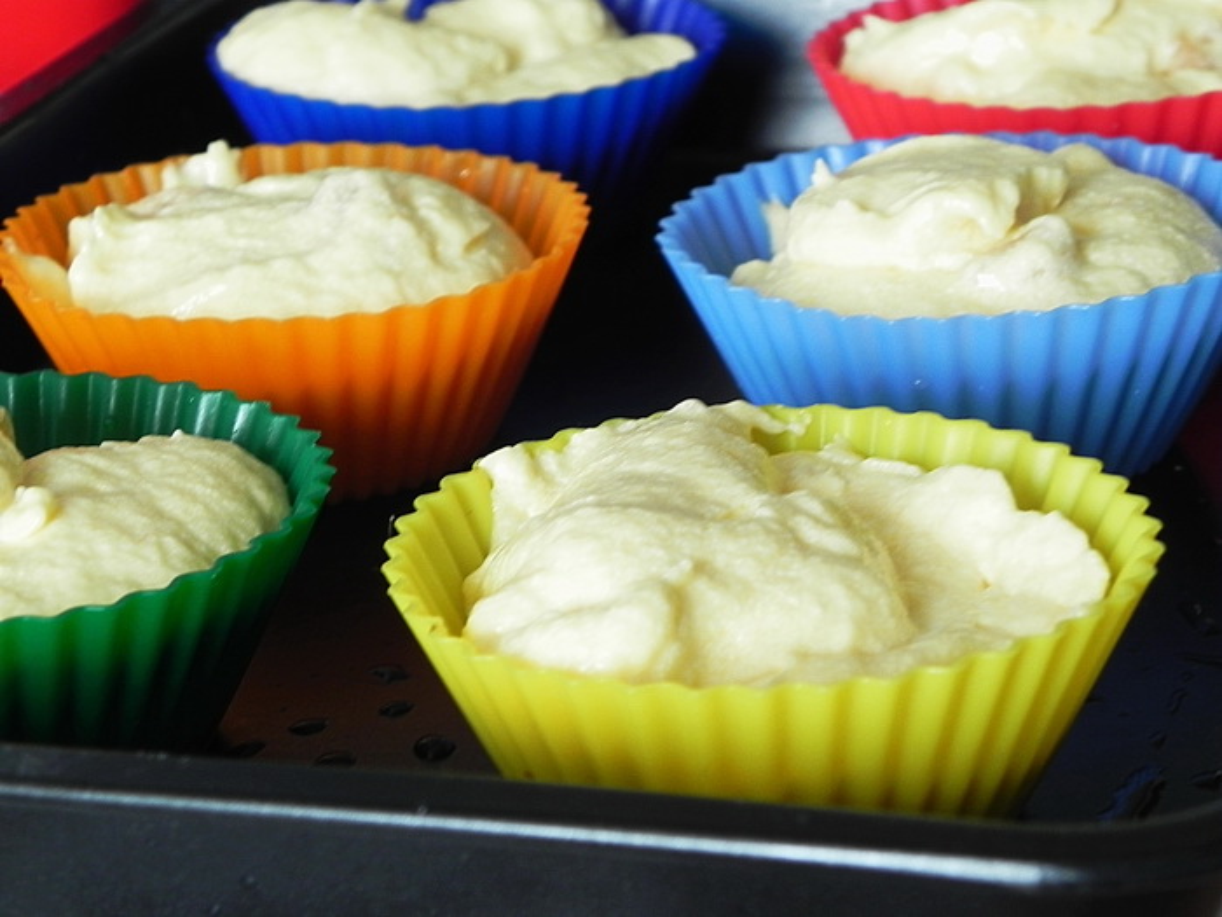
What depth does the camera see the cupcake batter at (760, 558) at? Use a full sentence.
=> The z-distance from the camera to the cupcake batter at (760, 558) is 22.6cm.
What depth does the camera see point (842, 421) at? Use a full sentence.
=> The z-distance from the camera to point (842, 421) is 25.6cm.
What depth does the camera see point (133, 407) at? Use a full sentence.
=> The z-distance from the camera to point (133, 407) is 27.2cm.
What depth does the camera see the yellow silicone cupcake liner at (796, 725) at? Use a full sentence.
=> The z-distance from the camera to the yellow silicone cupcake liner at (796, 725) is 20.9cm.
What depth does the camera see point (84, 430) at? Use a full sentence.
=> The z-distance from the camera to point (84, 430) is 27.4cm.
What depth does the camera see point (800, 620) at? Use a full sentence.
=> The z-distance from the camera to point (800, 620) is 22.2cm.
